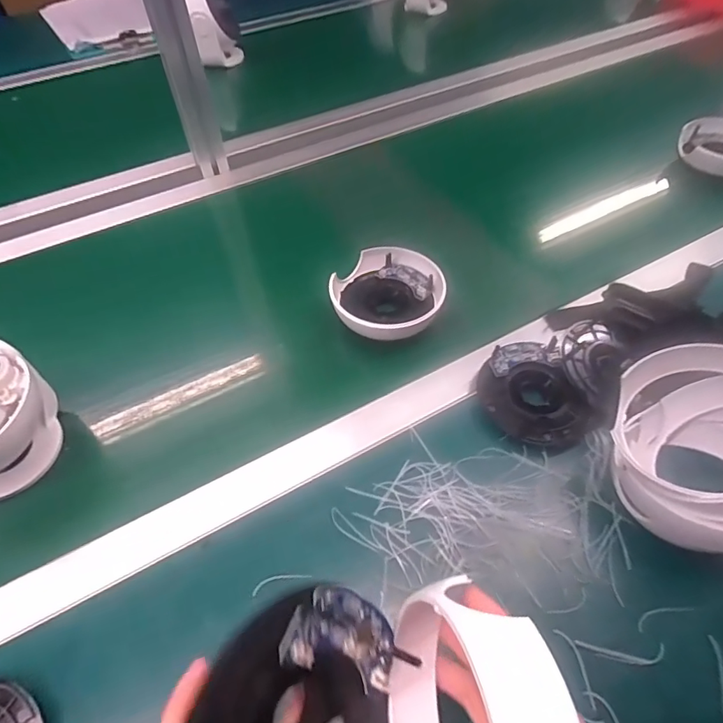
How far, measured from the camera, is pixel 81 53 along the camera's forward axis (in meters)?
0.95

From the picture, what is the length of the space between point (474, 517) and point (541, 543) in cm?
5.4

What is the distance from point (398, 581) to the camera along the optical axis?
360 mm

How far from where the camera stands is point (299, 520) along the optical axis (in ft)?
1.29

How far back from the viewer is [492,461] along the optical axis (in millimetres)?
415

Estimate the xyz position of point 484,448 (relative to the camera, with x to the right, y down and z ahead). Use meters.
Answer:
(0.107, 0.076, 0.422)

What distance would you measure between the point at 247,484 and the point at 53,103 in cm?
91.5

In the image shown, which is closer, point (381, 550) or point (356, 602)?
point (356, 602)

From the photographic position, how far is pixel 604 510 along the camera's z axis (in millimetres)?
389

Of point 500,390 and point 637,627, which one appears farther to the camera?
point 500,390

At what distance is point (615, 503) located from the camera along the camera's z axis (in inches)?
15.35

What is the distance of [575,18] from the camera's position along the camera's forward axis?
1.31 meters

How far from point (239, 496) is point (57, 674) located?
167 millimetres

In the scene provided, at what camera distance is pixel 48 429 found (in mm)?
444

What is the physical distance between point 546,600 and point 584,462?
122mm

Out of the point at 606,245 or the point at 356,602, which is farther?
the point at 606,245

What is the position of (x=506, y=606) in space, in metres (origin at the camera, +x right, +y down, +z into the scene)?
(0.105, 0.177, 0.351)

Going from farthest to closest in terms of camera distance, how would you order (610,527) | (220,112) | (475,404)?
(220,112), (475,404), (610,527)

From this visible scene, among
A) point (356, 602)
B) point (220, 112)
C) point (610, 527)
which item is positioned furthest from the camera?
point (220, 112)

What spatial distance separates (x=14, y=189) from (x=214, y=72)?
446mm

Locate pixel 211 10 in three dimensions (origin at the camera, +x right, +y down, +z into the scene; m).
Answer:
(-0.261, -0.610, 0.845)

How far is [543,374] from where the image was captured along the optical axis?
0.45 m

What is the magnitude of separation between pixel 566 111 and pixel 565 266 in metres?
0.33
